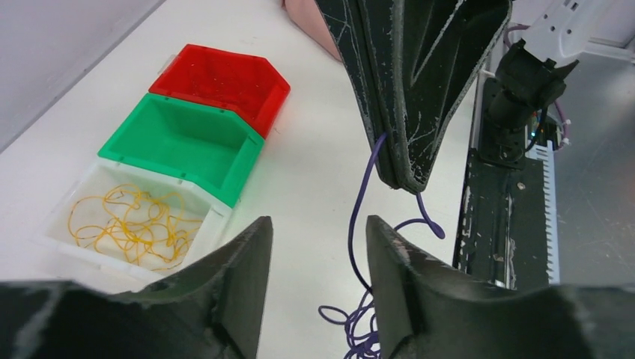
The green tray and the pink cloth differ in depth, and the closer of them is the green tray.
Judging from the image, the green tray is about 7.3 inches long.
